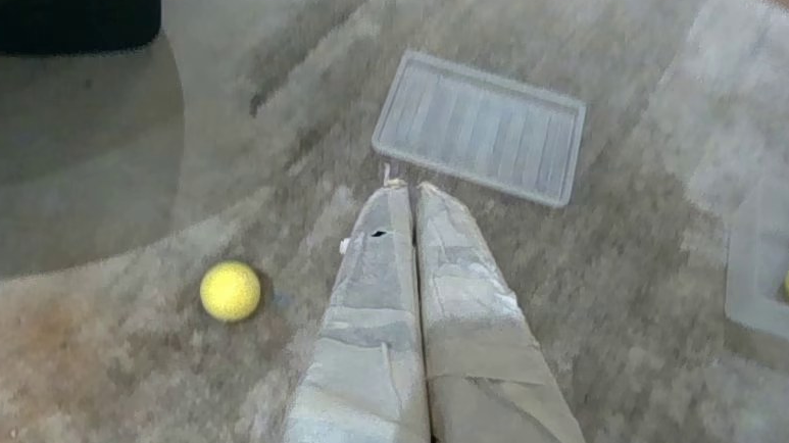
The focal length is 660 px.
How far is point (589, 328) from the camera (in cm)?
79.6
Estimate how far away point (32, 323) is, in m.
0.746
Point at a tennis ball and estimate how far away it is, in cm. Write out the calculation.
Position in the image: (231, 284)
Edges: (230, 260), (230, 322)
Apparent size = 322 - 260 = 62 px
Actual size ≈ 6.7 cm
Distance = focal length · actual size / apparent size = 660 · 6.7 / 62 = 71.3 cm
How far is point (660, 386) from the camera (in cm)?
77.1
